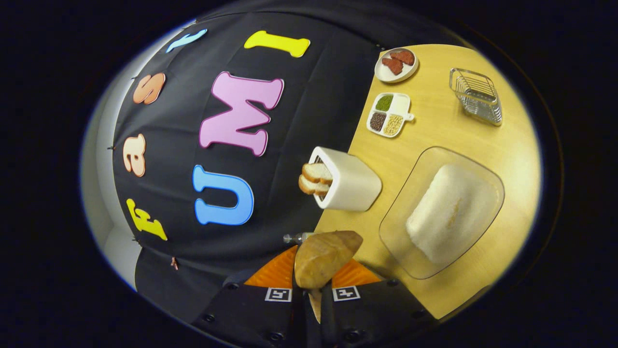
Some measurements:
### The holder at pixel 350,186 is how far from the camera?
36.5 centimeters

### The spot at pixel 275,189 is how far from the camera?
67.0 centimeters

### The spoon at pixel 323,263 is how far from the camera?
7.8 centimeters

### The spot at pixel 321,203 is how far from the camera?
41.0 centimeters

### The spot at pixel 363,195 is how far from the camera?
39.6 centimeters

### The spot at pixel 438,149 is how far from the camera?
25.2 centimeters

